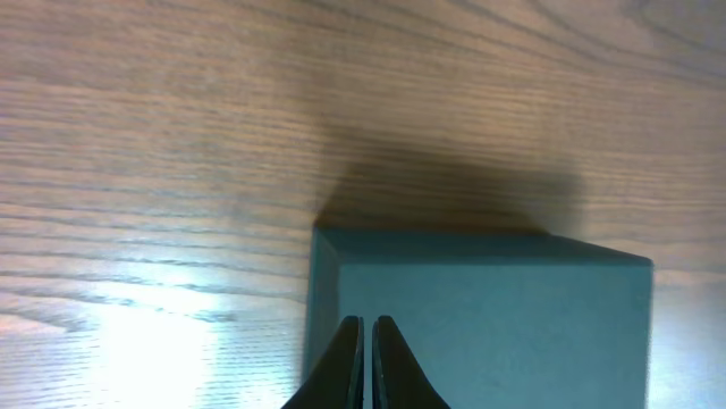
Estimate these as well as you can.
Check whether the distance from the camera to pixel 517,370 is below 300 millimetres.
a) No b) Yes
b)
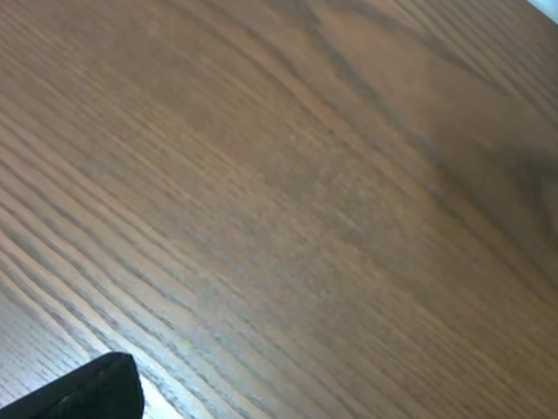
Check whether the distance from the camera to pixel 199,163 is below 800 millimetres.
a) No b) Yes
b)
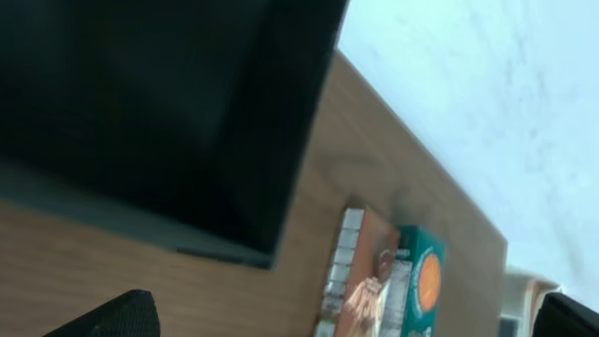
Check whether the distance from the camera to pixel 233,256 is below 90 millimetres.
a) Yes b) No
b)
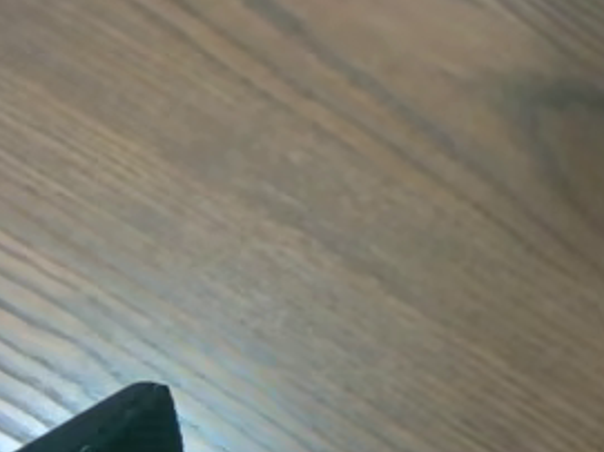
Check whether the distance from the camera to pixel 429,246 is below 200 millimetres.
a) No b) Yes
a)
